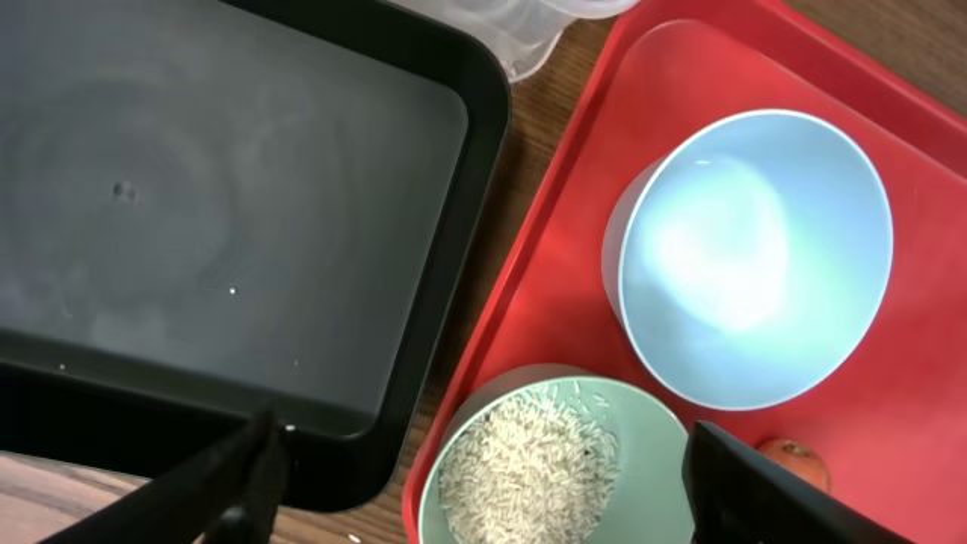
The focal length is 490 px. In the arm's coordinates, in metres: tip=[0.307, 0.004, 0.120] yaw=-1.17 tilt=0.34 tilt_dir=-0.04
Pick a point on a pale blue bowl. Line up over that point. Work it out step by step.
Pale blue bowl: at (750, 234)
Going straight down, the gripper lands at: (446, 326)
Offset right in the picture ≈ 0.151 m
Offset up in the picture ≈ 0.031 m
Picture right, in the arm's axes = (cos(yaw), sin(yaw)) = (cos(-1.17), sin(-1.17)) = (0.390, -0.921)
Picture up, in the arm's axes = (-sin(yaw), cos(yaw)) = (0.921, 0.390)
Move = offset right × picture right + offset up × picture up = 0.151 × (0.390, -0.921) + 0.031 × (0.921, 0.390) = (0.087, -0.127) m
New position = tip + move = (0.307, 0.004) + (0.087, -0.127) = (0.394, -0.123) m
Length of the move = √(0.087² + (-0.127)²) = 0.154 m
Lined up already (within 0.02 m)? 0.154 ≥ 0.02, so no
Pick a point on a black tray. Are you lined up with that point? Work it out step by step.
Black tray: at (250, 142)
Going straight down, the gripper lands at: (446, 326)
Offset right in the picture ≈ -0.079 m
Offset up in the picture ≈ 0.070 m
Picture right, in the arm's axes = (cos(yaw), sin(yaw)) = (cos(-1.17), sin(-1.17)) = (0.390, -0.921)
Picture up, in the arm's axes = (-sin(yaw), cos(yaw)) = (0.921, 0.390)
Move = offset right × picture right + offset up × picture up = -0.079 × (0.390, -0.921) + 0.070 × (0.921, 0.390) = (0.034, 0.100) m
New position = tip + move = (0.307, 0.004) + (0.034, 0.100) = (0.341, 0.104) m
Length of the move = √(0.034² + 0.100²) = 0.106 m
Lined up (within 0.02 m)? 0.106 ≥ 0.02, so no
